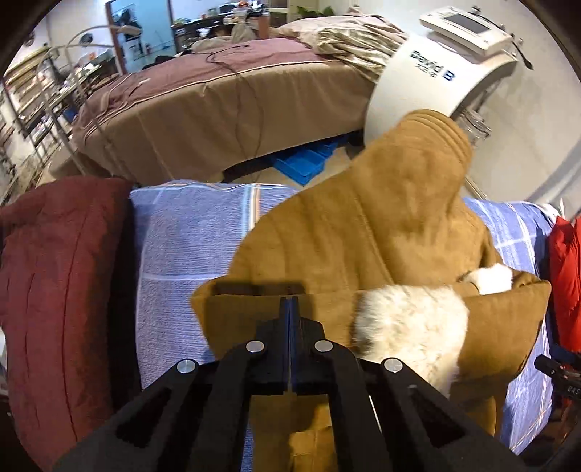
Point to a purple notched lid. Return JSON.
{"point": null}
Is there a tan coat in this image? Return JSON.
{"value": true}
